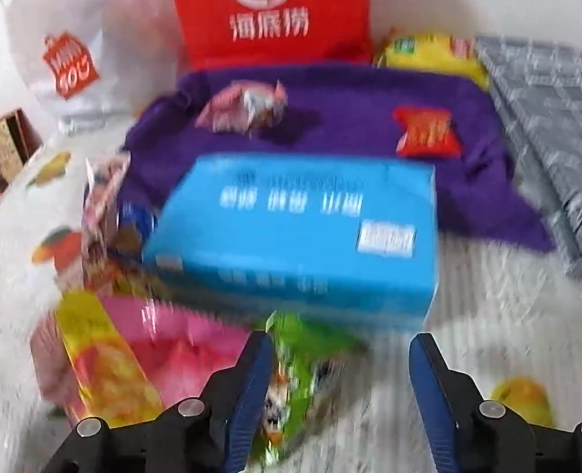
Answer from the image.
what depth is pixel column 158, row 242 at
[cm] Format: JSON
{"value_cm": 18.9}
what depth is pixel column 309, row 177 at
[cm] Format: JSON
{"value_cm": 19.6}
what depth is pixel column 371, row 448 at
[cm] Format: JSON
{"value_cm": 15.0}
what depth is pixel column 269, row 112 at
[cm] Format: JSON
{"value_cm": 30.2}
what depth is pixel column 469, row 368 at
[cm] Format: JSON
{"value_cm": 16.7}
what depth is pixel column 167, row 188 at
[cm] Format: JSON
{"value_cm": 27.3}
